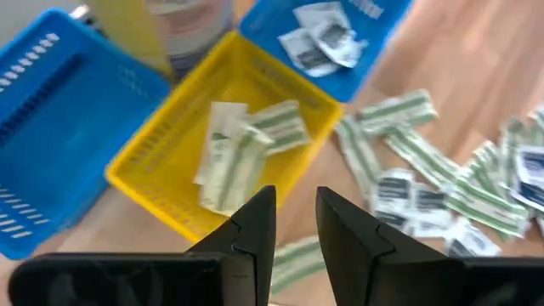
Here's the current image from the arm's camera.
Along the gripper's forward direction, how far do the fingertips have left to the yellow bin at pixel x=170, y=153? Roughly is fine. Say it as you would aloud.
fourteen centimetres
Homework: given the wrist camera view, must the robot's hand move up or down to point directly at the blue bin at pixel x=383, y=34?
up
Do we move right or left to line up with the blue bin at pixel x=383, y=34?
right
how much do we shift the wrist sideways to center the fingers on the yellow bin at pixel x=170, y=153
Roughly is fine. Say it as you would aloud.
left: ten centimetres
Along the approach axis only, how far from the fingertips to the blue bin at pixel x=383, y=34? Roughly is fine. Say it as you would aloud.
eighteen centimetres
